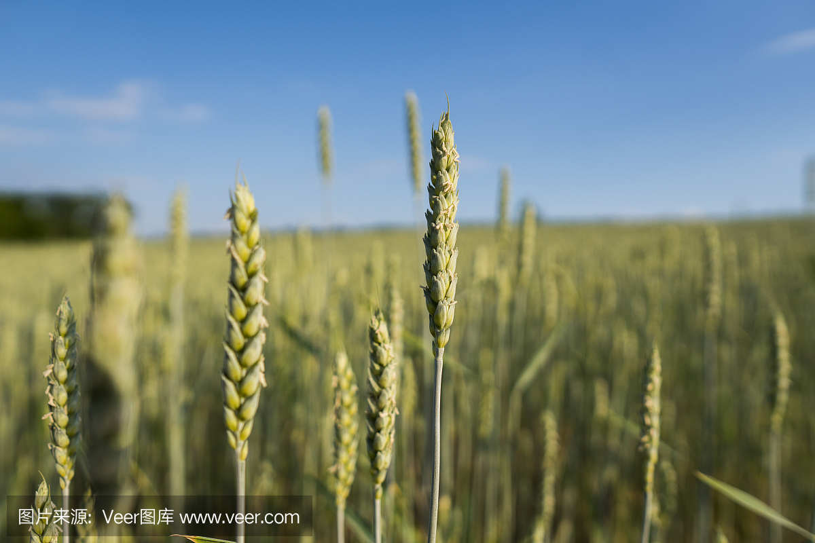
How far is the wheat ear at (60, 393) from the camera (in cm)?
30.9
